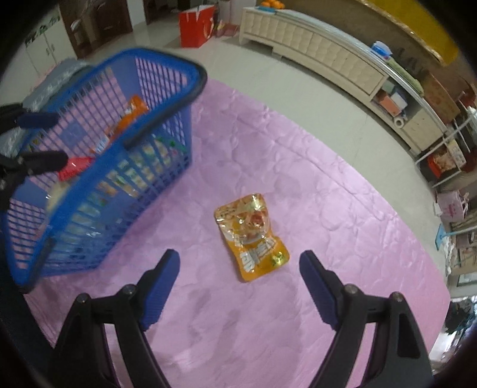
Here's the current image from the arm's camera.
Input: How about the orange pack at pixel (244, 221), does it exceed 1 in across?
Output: Yes
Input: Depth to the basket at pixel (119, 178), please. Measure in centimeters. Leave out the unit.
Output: 12.6
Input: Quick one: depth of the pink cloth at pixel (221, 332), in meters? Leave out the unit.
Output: 0.167
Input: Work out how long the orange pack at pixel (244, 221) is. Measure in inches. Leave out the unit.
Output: 3.5
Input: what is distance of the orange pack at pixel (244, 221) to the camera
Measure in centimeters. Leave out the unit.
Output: 20.4
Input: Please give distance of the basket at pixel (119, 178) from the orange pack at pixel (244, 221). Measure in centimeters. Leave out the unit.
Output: 13.6
